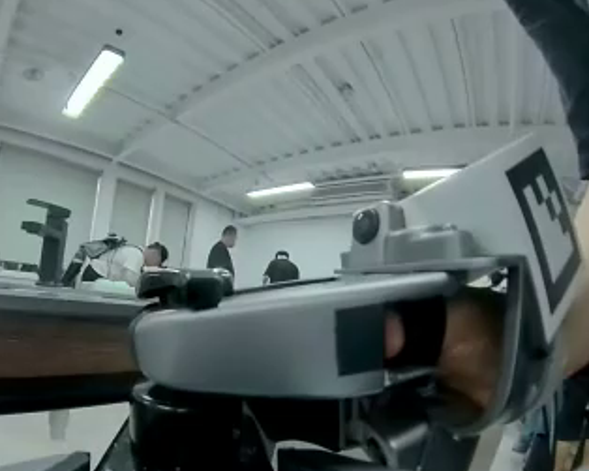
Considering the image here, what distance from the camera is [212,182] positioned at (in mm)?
4837

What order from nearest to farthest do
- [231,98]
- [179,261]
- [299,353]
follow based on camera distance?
[299,353] < [231,98] < [179,261]

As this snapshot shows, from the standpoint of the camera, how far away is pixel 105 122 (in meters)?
3.122

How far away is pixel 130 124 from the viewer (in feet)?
10.703

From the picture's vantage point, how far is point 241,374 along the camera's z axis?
67mm

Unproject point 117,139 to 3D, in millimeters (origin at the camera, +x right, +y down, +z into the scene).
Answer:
(-2313, -1495, 3520)

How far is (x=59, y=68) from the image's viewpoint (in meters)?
2.087

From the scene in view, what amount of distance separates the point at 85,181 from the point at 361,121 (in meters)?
3.736

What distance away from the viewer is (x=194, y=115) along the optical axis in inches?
122.81

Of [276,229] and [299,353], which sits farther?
[276,229]

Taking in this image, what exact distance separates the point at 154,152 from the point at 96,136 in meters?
0.874

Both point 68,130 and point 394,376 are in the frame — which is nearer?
point 394,376

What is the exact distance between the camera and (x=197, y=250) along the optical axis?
4935 millimetres

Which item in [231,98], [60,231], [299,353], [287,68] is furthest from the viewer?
[231,98]

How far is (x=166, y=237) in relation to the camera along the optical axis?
458.1cm

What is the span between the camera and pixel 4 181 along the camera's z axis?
2.467 m

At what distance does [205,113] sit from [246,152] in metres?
1.023

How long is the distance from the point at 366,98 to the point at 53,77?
3107 millimetres

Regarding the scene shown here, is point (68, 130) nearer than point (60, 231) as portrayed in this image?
No

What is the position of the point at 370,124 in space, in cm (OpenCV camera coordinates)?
(88.6, -124.4, 345.3)

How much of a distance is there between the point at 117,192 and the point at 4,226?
1.794 metres

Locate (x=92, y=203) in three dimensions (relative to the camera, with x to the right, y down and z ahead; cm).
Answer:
(-290.6, -65.4, 361.7)
